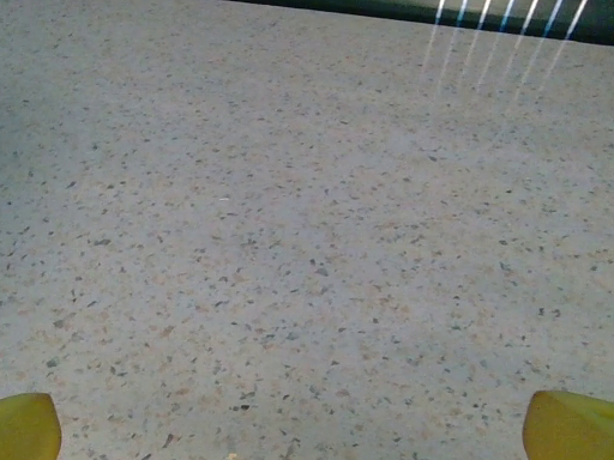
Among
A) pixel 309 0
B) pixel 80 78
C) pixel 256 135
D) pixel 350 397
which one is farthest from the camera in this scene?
pixel 309 0

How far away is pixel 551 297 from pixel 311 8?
332 millimetres

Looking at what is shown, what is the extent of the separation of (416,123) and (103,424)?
0.237 metres

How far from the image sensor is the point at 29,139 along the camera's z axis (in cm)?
25.9

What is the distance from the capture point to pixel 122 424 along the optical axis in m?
0.156

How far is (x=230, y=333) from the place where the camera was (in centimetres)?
18.4

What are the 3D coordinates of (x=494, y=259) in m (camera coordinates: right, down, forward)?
(0.087, 0.014, 0.222)

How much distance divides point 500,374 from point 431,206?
93 mm

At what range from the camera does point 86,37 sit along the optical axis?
347mm

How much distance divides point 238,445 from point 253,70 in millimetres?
253

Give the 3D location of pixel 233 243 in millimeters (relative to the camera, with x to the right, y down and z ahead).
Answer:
(-34, 6, 216)

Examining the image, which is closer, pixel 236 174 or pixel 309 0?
pixel 236 174

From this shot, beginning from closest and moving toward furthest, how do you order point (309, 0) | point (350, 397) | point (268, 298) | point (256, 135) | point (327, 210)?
point (350, 397), point (268, 298), point (327, 210), point (256, 135), point (309, 0)

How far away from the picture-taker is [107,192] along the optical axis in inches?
9.20

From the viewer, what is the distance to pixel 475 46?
37.7 centimetres

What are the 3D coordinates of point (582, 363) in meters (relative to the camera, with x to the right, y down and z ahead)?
(0.108, 0.053, 0.187)

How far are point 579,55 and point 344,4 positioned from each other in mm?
195

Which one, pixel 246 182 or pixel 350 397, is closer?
pixel 350 397

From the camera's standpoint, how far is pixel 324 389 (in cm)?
17.1

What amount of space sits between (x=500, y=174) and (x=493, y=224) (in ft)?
0.139

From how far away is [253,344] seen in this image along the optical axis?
7.15 inches

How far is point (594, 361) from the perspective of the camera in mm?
189

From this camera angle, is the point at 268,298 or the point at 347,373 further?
the point at 268,298
